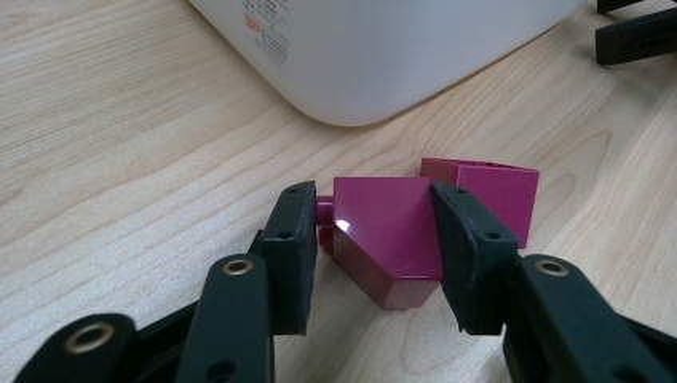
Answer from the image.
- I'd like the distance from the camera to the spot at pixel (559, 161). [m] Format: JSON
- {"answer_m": 0.170}
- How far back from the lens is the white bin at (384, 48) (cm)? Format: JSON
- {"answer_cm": 11.1}
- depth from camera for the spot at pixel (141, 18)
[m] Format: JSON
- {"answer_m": 0.174}
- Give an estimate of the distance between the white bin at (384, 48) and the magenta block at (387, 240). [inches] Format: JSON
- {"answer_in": 2.5}
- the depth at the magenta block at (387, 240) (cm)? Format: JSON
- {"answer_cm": 8.3}
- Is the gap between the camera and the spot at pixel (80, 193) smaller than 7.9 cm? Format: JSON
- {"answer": false}
